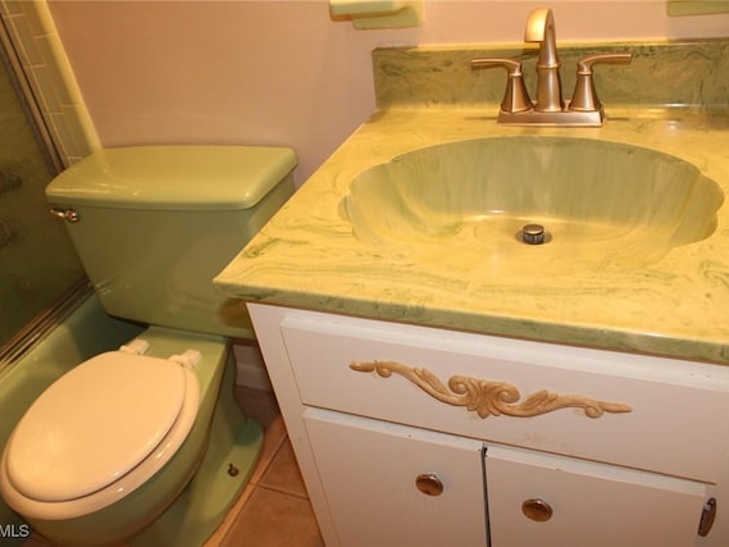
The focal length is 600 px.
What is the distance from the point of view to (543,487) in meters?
0.78

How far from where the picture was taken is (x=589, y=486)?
74 centimetres

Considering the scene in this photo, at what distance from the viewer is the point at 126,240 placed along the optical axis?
1281 mm

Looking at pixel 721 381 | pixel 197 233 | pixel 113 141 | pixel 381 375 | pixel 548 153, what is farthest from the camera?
pixel 113 141

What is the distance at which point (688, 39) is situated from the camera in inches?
36.4

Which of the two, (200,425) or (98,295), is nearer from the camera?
(200,425)

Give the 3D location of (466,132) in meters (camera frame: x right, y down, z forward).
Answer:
(0.17, -0.24, 1.01)

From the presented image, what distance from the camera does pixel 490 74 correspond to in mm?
1043

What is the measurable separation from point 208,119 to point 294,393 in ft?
2.38

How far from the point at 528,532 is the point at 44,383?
46.3 inches

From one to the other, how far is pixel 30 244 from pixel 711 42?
1.63m

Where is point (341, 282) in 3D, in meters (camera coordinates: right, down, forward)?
(-0.03, 0.01, 0.69)

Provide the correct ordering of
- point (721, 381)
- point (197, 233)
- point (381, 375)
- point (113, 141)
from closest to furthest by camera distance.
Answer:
point (721, 381), point (381, 375), point (197, 233), point (113, 141)

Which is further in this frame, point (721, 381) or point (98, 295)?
point (98, 295)

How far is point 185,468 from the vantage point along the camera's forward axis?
46.8 inches

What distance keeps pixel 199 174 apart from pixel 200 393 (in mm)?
464

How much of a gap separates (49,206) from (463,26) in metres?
1.24

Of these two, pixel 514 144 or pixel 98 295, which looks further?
pixel 98 295

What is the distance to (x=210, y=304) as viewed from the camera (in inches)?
52.3

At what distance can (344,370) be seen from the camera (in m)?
0.78

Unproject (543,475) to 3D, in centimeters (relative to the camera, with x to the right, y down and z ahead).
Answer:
(23, 26, 76)

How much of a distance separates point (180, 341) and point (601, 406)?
1028 millimetres

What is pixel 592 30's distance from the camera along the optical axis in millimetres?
968
